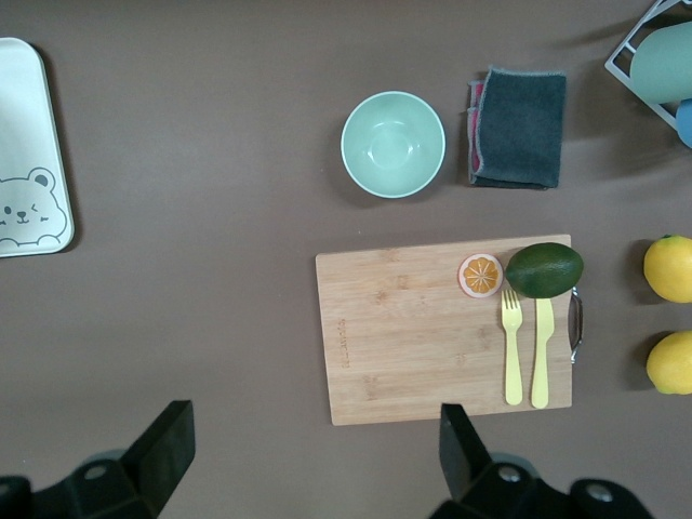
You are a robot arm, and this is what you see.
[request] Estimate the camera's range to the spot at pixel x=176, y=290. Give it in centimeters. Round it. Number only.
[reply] 57
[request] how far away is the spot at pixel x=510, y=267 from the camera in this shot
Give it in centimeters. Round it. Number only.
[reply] 51
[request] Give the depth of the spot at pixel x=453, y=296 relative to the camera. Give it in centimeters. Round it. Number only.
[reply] 55
